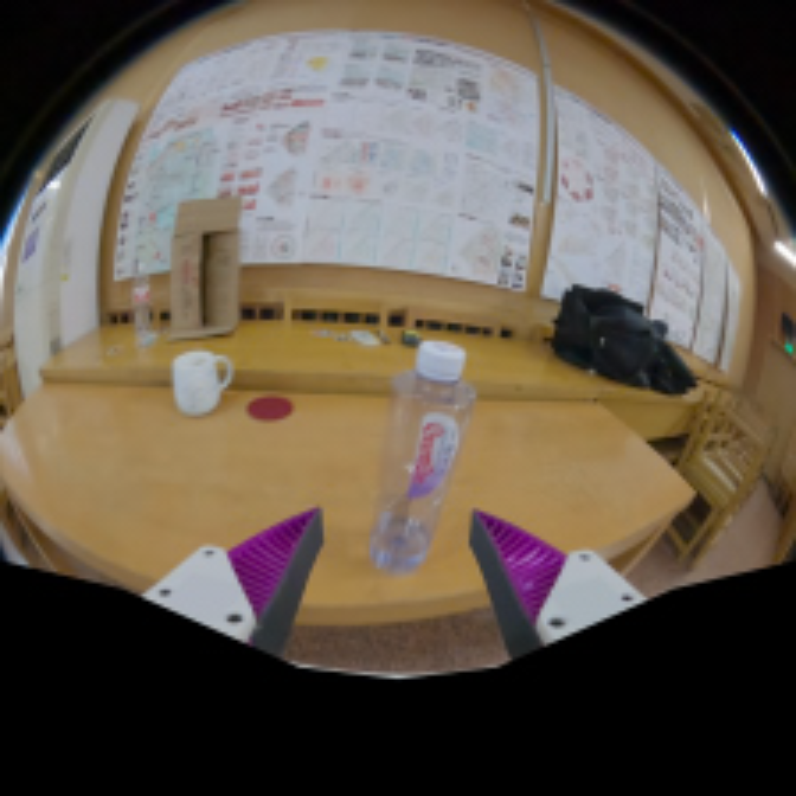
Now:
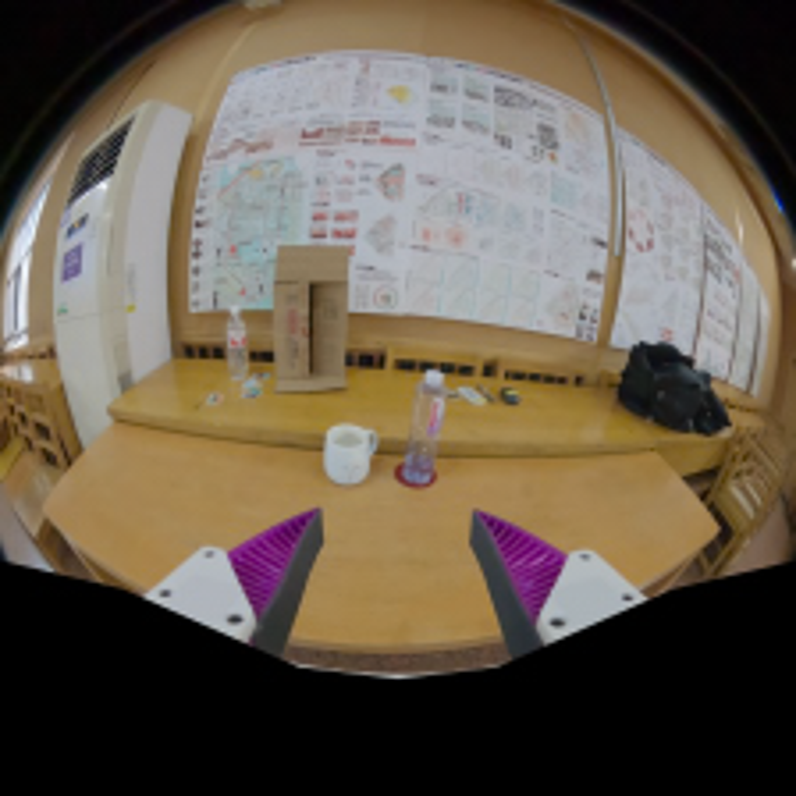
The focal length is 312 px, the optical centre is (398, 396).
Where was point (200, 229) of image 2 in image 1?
[129, 202]
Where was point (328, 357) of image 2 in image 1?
[221, 306]
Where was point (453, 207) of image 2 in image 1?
[356, 156]
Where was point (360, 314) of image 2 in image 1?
[259, 265]
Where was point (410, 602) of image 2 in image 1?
[206, 536]
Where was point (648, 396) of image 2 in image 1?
[588, 344]
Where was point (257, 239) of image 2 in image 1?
[173, 205]
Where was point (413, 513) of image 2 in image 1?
[251, 443]
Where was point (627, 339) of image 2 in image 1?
[561, 288]
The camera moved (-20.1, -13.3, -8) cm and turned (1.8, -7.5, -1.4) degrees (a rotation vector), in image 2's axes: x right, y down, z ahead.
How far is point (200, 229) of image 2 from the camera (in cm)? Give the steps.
In image 1: (129, 202)
Lens distortion: too large to triangulate
Estimated depth ~ 86.5 cm
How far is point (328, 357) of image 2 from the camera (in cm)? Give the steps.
In image 1: (221, 306)
Lens distortion: too large to triangulate
Estimated depth ~ 95.4 cm
